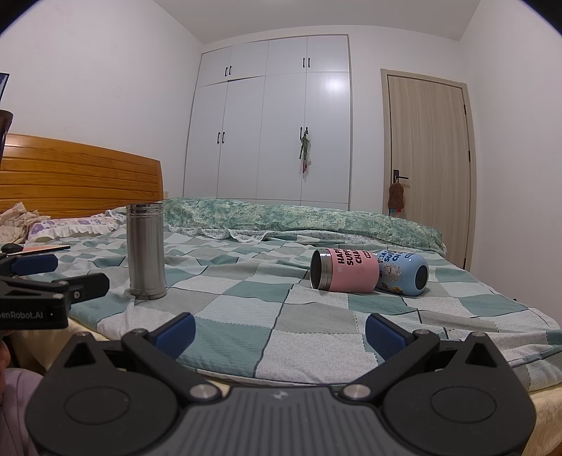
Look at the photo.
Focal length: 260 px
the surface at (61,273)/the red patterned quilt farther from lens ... Not in view.
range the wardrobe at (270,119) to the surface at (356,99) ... 0.87 m.
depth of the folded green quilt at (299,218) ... 1.20 m.
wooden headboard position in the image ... (81,179)
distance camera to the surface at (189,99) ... 2.46 m.
